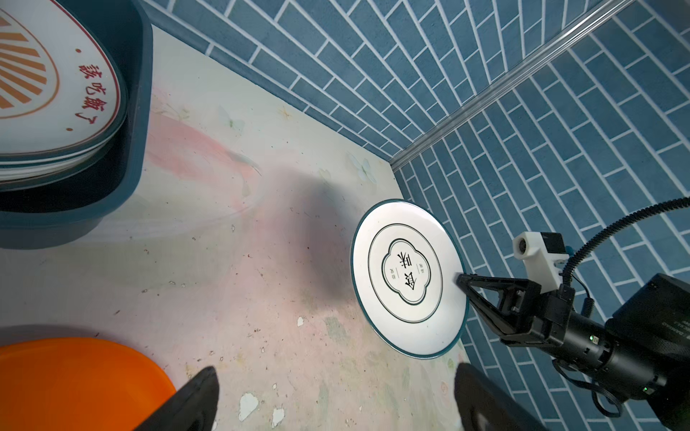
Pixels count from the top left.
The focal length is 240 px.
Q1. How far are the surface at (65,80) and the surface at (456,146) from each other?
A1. 85.1 cm

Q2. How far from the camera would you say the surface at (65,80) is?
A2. 19.5 cm

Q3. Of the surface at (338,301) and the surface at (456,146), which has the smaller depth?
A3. The surface at (338,301)

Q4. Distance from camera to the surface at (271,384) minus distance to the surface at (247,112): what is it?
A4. -14.3 cm

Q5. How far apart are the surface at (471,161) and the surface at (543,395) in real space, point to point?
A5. 61.6 cm

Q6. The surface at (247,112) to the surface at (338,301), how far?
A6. 32.0 cm

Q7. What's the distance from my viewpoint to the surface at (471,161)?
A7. 74.4 cm

